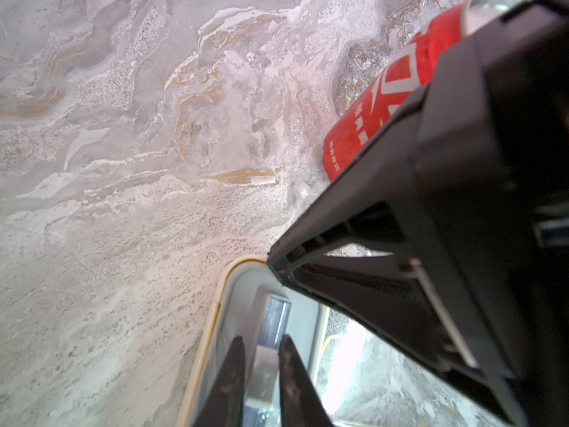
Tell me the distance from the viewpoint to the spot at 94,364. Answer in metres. 0.132 metres
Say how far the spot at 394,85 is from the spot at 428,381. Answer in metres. 0.198 metres
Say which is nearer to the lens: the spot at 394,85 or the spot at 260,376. The spot at 260,376
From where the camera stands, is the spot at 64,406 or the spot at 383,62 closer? The spot at 64,406
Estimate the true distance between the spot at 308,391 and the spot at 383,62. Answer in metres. 0.273 metres
